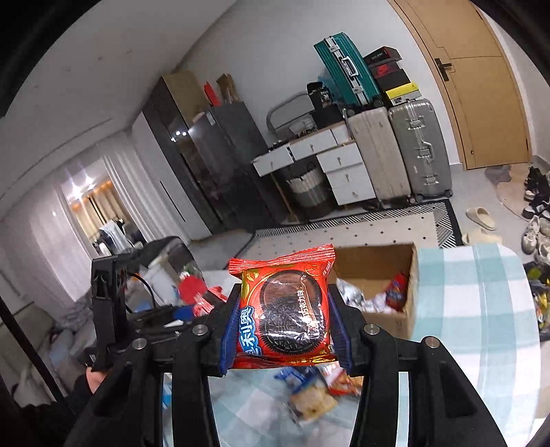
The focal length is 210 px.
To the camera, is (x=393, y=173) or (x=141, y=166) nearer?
(x=393, y=173)

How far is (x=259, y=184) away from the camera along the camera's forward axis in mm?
2335

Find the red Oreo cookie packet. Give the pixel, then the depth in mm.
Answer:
(284, 317), 93 mm

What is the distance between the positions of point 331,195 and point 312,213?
28.0 cm

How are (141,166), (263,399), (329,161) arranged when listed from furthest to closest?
1. (141,166)
2. (329,161)
3. (263,399)

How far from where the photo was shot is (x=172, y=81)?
2010mm

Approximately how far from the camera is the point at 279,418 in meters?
0.281

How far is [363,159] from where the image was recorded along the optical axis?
1588 millimetres

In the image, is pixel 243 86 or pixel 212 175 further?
pixel 212 175

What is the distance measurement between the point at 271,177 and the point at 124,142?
10.284 ft

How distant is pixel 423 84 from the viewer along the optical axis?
1275 millimetres

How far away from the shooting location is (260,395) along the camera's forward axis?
0.342 meters

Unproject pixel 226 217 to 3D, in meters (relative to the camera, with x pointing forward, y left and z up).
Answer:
(3.001, 0.853, 0.307)

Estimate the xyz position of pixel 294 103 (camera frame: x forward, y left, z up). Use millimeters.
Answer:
(1947, -105, 1456)

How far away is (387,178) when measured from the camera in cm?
158.9

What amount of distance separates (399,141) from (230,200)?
212.0cm

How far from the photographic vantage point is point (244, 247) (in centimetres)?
249.4

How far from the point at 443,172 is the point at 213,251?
114.40 inches
